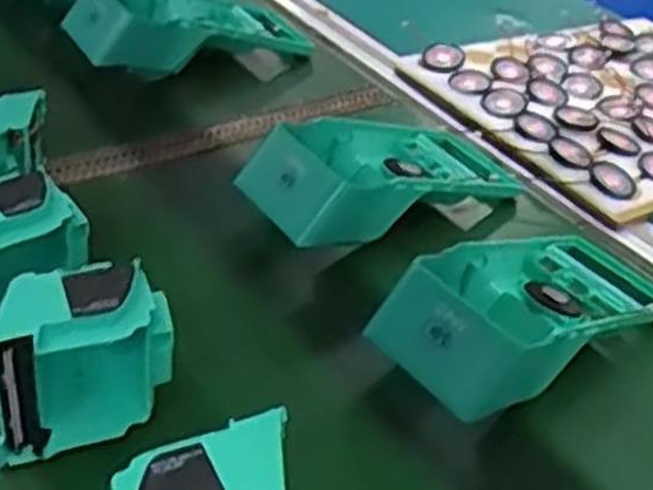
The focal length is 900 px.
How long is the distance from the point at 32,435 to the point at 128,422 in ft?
0.14

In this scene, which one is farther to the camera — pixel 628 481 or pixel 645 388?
pixel 645 388

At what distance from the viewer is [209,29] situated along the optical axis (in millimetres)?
700

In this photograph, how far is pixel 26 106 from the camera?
1.669ft

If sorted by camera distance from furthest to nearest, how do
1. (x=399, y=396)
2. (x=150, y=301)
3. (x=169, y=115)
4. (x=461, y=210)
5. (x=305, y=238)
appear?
(x=169, y=115) → (x=461, y=210) → (x=305, y=238) → (x=399, y=396) → (x=150, y=301)

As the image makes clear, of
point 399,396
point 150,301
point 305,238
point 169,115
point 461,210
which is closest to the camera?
point 150,301

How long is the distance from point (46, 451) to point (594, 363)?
0.960 feet

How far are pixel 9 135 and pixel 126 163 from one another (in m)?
0.11

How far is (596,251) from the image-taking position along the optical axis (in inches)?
22.09

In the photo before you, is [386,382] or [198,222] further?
[198,222]

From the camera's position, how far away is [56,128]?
61.8cm

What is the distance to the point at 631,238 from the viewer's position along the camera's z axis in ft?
1.93

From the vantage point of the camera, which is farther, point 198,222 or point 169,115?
point 169,115

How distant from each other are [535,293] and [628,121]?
0.832 feet

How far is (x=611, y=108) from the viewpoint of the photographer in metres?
0.70

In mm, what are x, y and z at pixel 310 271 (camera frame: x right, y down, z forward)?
(-10, 16, 538)

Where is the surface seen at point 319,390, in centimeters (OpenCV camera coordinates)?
(-0.4, 7.4, 45.6)

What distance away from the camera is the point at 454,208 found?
0.60 metres

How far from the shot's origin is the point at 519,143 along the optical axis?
0.64m

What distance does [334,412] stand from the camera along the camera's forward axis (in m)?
0.45

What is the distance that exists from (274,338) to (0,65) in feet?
1.25

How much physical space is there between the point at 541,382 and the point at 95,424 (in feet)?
0.71

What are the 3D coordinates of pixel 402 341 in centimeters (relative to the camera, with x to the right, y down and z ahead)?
(3.8, 4.8, 44.6)
